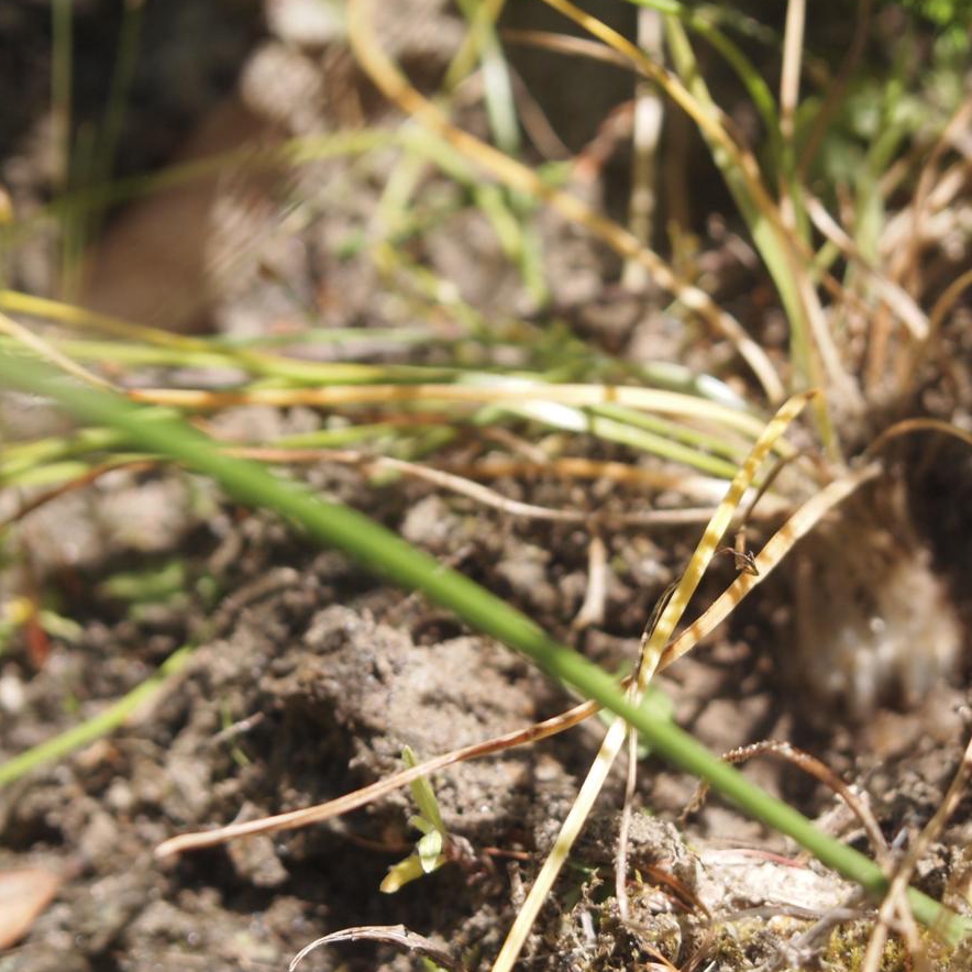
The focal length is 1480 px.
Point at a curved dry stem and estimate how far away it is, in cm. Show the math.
Pixel: (562, 718)
Endpoints: (156, 853), (876, 472)
Size in pixels = sqrt((876 - 156)^2 + (853 - 472)^2) = 815 px
Real size: about 6.1 cm
Depth = focal length * real size / size in pixels = 1480 * 6.1 / 815 = 11.1 cm
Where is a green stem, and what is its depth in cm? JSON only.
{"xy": [41, 751], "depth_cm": 12.7}
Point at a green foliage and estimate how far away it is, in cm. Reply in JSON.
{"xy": [426, 828], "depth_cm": 10.7}
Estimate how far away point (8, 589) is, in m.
0.146
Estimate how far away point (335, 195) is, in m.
0.166
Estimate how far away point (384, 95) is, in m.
0.170
